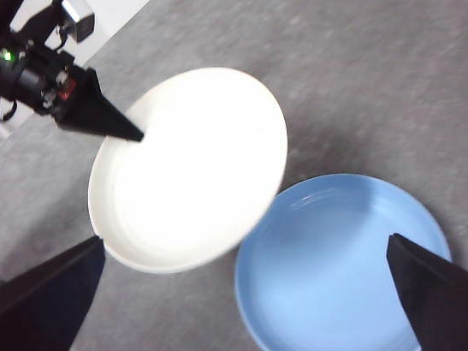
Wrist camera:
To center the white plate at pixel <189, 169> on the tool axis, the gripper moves 5.4 centimetres left and 7.4 centimetres down.
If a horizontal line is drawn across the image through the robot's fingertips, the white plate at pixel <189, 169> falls above it.
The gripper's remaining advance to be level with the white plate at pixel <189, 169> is 23.2 centimetres.
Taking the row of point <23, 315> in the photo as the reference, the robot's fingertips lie above it.
